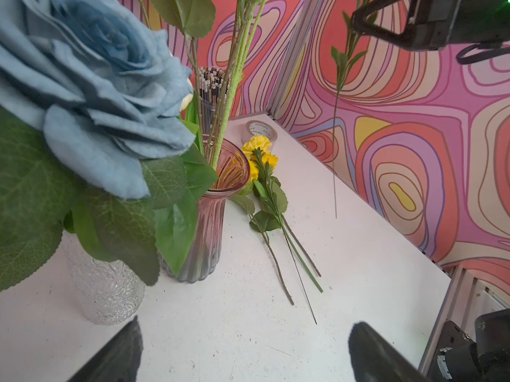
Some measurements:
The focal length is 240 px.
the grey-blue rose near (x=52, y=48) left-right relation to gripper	Left
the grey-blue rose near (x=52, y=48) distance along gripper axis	0.021 m
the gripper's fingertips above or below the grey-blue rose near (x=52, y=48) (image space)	Below
